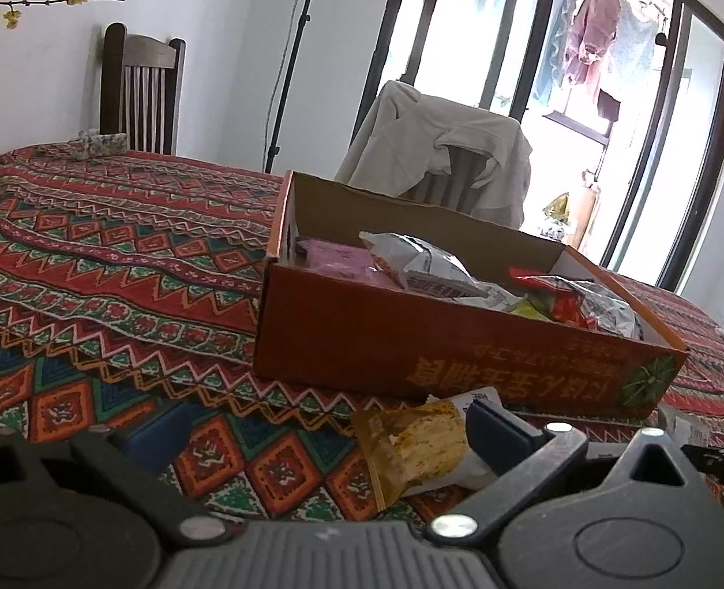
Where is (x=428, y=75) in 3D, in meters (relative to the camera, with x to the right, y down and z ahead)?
(0.340, -1.059, 1.897)

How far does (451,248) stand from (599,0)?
293.3 cm

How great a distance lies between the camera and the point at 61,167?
460mm

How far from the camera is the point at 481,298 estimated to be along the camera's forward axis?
0.919ft

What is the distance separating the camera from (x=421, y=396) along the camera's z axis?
24.8 centimetres

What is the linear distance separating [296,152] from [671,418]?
178.5cm

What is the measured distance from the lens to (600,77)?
100.92 inches

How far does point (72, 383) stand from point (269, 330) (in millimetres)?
108

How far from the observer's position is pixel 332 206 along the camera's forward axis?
416 mm

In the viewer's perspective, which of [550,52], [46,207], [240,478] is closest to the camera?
[240,478]

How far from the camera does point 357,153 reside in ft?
3.998

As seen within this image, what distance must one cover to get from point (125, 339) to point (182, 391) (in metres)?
0.054

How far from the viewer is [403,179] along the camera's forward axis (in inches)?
47.22

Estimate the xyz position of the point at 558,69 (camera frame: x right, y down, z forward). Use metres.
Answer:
(1.260, -1.400, 2.244)

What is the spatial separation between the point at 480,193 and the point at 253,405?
44.68 inches

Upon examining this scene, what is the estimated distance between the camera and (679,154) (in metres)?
2.171

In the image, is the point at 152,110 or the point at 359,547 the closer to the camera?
the point at 359,547

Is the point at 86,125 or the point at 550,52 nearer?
the point at 86,125

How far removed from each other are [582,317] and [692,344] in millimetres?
425

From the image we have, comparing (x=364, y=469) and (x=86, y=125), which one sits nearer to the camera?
(x=364, y=469)

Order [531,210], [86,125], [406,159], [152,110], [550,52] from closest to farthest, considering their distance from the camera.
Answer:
[86,125], [152,110], [406,159], [550,52], [531,210]

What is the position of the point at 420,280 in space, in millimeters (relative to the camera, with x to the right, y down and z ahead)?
(34, -8, 251)

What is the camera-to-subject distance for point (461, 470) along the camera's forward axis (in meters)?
0.177
